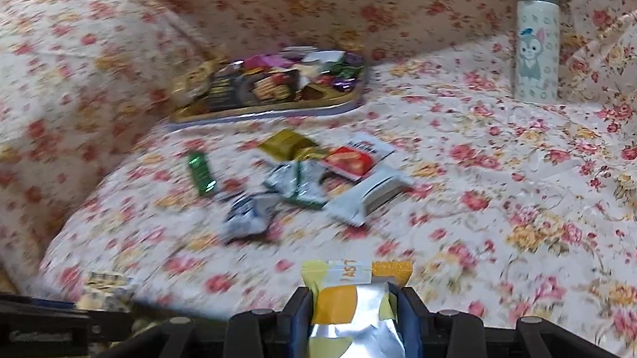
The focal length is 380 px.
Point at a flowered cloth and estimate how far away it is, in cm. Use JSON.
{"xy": [601, 213], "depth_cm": 30.6}
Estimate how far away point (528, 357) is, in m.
0.07
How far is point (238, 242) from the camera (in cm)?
34.1
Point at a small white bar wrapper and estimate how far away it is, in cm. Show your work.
Position in the image: (385, 184)
Edge pixels: (337, 219), (401, 172)
Size in pixels = sqrt((401 - 337)^2 + (219 - 172)^2) = 79 px
Physical size: about 7.7 cm
Distance from the camera = focal length * physical size / size in pixels = 380 * 7.7 / 79 = 37.0 cm
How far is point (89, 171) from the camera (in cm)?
47.5
